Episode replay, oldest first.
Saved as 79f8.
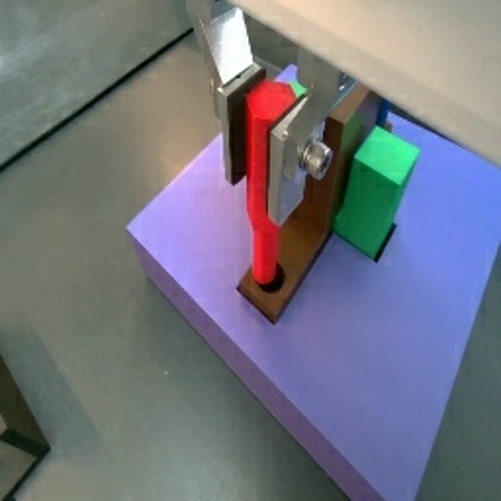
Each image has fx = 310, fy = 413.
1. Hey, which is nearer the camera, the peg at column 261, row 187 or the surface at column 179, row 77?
peg at column 261, row 187
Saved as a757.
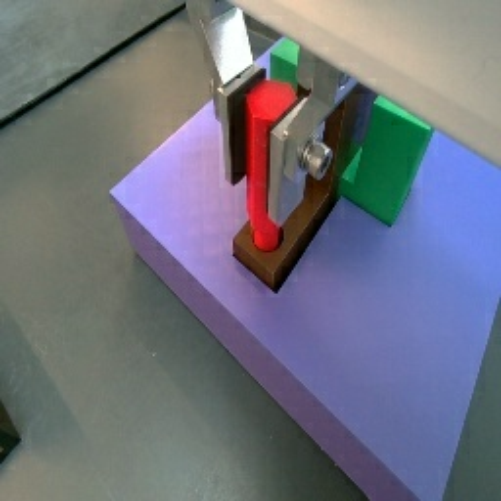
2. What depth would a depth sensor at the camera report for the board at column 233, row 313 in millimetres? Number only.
169
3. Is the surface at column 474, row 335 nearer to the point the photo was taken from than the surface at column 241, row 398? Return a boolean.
True
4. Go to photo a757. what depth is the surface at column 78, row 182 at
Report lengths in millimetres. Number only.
301
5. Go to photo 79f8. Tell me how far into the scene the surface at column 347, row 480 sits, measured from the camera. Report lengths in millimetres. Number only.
179
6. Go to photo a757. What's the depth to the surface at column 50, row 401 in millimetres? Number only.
204
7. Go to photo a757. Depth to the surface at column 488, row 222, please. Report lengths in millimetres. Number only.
192
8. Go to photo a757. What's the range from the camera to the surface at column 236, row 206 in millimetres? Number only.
205
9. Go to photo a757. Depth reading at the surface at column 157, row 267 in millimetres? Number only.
228
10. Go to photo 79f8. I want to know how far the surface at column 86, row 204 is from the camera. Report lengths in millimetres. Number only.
332
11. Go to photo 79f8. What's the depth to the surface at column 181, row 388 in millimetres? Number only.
237
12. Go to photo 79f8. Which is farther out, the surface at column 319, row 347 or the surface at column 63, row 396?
surface at column 63, row 396
